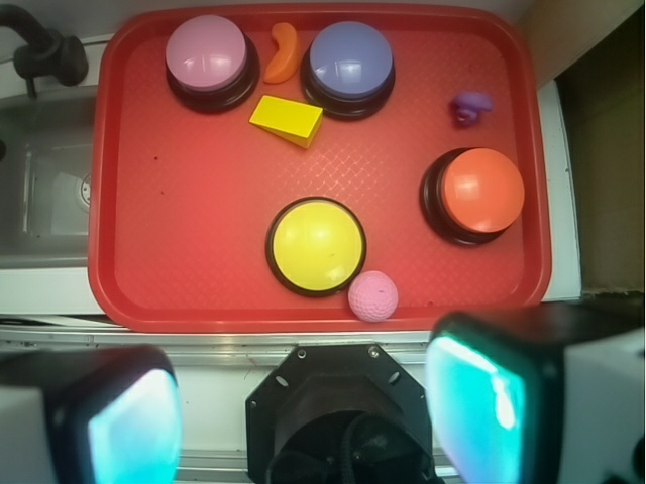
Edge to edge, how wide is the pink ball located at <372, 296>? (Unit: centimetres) Approximately 4.0 centimetres.
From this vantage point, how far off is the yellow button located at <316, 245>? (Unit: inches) Approximately 10.4 inches.
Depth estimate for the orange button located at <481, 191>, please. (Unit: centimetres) Approximately 26.8 centimetres.
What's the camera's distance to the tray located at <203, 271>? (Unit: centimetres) Approximately 29.5 centimetres.
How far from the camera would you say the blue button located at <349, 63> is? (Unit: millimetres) Approximately 270 millimetres.
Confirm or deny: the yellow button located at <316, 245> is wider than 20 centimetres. No.
